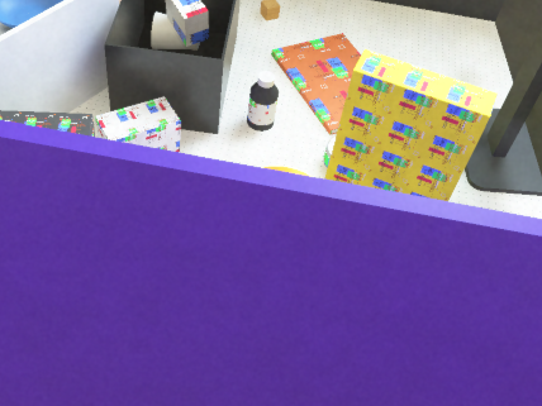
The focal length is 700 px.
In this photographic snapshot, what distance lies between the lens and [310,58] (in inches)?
56.97

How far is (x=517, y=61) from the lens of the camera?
1.320m

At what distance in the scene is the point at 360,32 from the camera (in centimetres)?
154.5

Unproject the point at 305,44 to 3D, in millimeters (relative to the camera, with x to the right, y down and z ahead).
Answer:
(72, -329, 1475)

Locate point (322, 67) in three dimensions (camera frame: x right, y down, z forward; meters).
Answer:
(0.103, -0.274, 1.433)

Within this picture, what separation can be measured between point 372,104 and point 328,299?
414 mm

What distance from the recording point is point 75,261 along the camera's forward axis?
73.8 centimetres

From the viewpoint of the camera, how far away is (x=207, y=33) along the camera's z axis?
1346 mm

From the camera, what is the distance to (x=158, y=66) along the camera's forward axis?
1.187 m

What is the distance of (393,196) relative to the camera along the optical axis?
612 millimetres

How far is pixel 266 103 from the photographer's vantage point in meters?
1.262

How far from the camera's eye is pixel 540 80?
118.8 centimetres

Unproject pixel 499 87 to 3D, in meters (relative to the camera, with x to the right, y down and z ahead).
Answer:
(0.471, -0.237, 1.475)
